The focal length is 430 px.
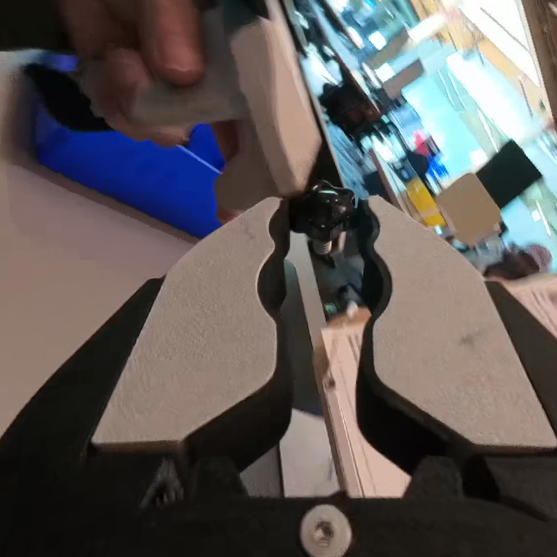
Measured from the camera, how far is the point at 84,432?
2.80 inches

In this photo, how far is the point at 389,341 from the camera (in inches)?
3.13

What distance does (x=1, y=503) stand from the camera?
64 mm

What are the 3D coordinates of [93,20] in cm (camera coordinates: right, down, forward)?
(-7.8, -11.2, 18.4)

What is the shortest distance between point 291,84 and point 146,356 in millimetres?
93

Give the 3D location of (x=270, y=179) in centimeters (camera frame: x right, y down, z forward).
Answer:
(-0.2, -4.3, 18.0)

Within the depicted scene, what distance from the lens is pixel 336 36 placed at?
145.01 inches

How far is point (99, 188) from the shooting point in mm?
434

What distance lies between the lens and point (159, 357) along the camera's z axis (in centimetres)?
8.1

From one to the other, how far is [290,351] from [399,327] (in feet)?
1.69

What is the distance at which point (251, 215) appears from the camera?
0.381ft

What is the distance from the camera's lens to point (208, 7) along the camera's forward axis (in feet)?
0.52

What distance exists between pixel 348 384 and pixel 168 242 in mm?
246

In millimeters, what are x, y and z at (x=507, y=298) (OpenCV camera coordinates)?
(48, 4, 86)

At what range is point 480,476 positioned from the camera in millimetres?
63
